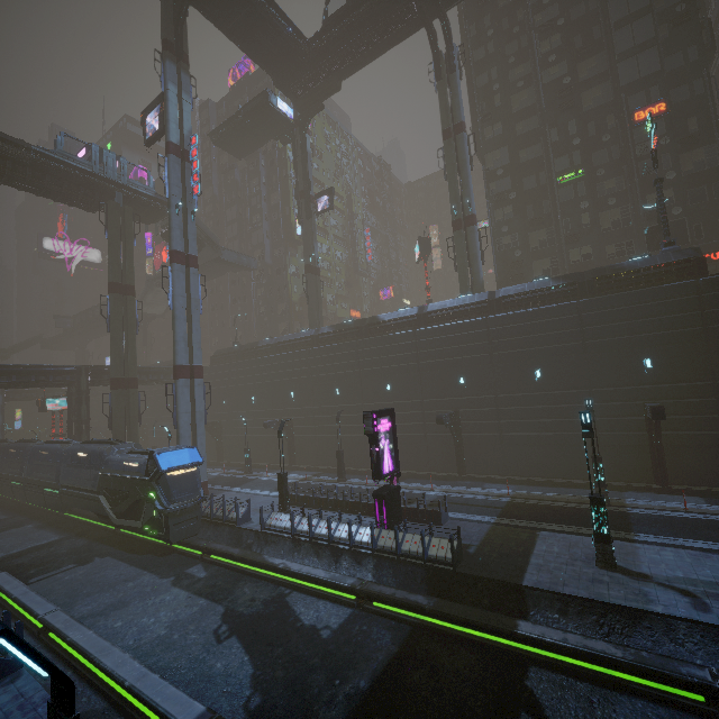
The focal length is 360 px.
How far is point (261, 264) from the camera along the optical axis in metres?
56.1

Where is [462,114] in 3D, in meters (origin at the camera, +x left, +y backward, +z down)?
(-9.59, -33.53, -22.90)

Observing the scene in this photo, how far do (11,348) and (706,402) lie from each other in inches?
4166

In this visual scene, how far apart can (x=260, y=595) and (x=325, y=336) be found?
2482 centimetres

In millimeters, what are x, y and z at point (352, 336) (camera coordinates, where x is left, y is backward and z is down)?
(710, -34969, -2240)

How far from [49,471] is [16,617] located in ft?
74.8

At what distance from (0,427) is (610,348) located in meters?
76.2

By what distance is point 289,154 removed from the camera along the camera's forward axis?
56500 millimetres

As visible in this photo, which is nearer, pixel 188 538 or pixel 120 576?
pixel 120 576

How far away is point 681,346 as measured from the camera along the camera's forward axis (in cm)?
2141

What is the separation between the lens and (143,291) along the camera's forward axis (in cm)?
5869

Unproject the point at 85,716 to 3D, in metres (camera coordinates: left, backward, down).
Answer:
(7.14, -9.38, 9.31)

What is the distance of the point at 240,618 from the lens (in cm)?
1359

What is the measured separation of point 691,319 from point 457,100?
2733cm

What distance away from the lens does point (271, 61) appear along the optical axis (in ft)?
120

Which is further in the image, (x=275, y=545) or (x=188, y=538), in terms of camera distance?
(x=188, y=538)

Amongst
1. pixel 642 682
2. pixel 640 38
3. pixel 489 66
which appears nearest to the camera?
pixel 642 682

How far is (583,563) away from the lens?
527 inches

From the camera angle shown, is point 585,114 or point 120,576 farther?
point 585,114

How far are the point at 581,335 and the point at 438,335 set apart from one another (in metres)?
10.0

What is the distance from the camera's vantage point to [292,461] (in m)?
37.5

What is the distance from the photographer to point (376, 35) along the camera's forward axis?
34156mm

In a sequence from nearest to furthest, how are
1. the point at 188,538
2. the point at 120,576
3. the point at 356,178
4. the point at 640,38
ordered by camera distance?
1. the point at 120,576
2. the point at 188,538
3. the point at 640,38
4. the point at 356,178
